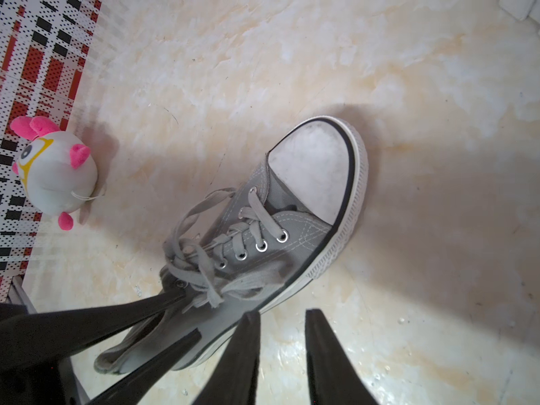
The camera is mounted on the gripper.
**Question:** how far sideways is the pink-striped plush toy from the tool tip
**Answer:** 33.3cm to the left

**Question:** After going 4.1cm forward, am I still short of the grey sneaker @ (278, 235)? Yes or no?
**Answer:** yes

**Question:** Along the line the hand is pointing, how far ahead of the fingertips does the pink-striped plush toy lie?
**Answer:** 25.3cm

